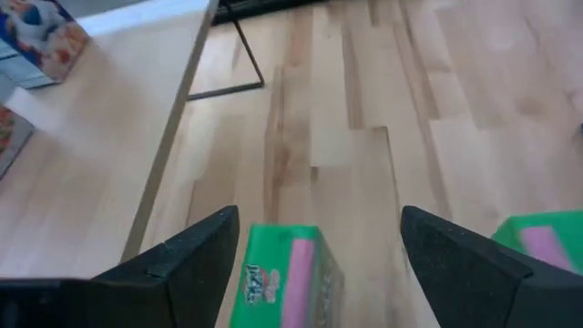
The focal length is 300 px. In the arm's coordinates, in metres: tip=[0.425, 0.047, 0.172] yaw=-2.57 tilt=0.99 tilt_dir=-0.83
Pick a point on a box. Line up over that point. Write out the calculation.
Box: at (292, 279)
Where the gripper would land: (360, 306)
Offset right in the image ~ -0.025 m
Offset up in the image ~ -0.008 m (as if seen from straight overhead; perspective puts the point's pixel above the landing spot)
Image right, in the arm's axes = (cos(yaw), sin(yaw)) = (cos(-2.57), sin(-2.57)) = (-0.841, -0.541)
Image up, in the arm's axes = (-sin(yaw), cos(yaw)) = (0.541, -0.841)
Move = offset right * image right + offset up * image up = -0.025 * (-0.841, -0.541) + (-0.008) * (0.541, -0.841) = (0.017, 0.020) m
New position = tip + move = (0.425, 0.047) + (0.017, 0.020) = (0.442, 0.067) m
Distance to move = sqrt(0.017**2 + 0.020**2) = 0.026 m
Already lined up (within 0.02 m)? 0.026 >= 0.02, so no
